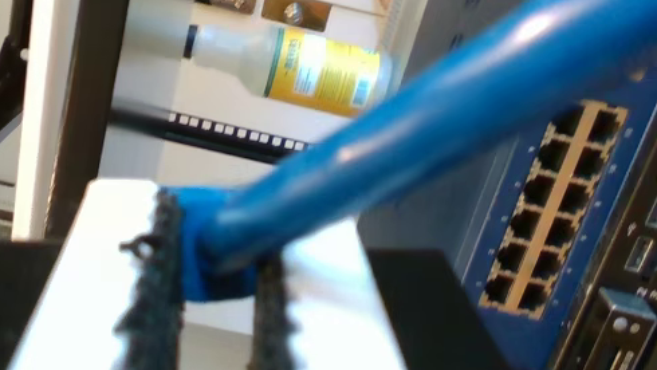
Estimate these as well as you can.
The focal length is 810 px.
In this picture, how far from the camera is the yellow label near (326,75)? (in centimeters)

75.5 cm

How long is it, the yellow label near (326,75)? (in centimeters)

9.6 cm

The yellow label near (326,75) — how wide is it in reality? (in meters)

0.064 m

